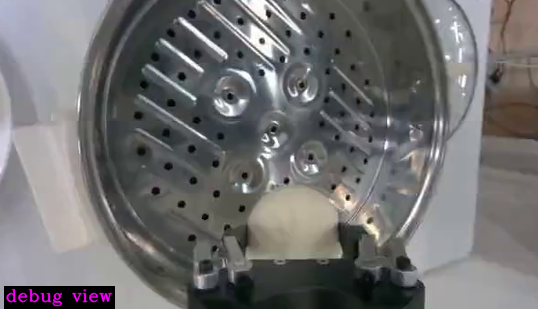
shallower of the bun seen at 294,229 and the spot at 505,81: the bun seen at 294,229
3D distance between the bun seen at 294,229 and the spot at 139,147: 14cm
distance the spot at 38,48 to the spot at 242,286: 36cm
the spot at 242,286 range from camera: 12cm
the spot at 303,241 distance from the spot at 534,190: 130cm
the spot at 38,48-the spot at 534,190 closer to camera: the spot at 38,48
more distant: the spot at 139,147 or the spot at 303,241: the spot at 139,147
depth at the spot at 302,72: 29cm
